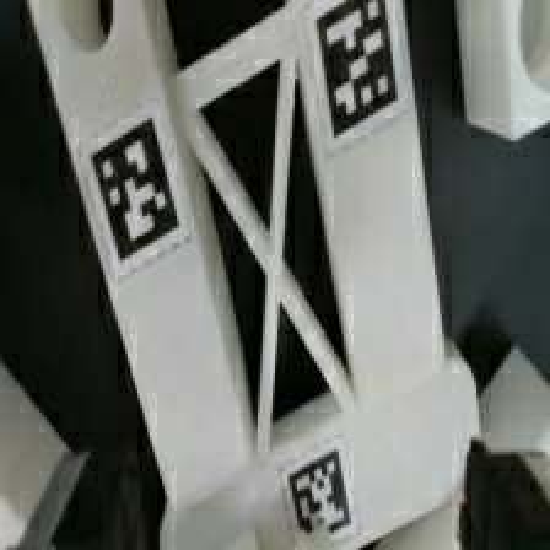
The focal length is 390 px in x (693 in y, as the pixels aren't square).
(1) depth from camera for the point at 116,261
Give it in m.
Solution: About 0.122 m.
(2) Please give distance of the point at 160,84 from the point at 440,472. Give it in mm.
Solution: About 128 mm.
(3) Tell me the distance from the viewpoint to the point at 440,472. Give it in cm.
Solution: About 15.0 cm.
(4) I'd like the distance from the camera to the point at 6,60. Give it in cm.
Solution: About 13.8 cm.
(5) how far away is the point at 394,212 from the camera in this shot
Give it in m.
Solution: About 0.123 m.
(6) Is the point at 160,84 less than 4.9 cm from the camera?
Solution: No.
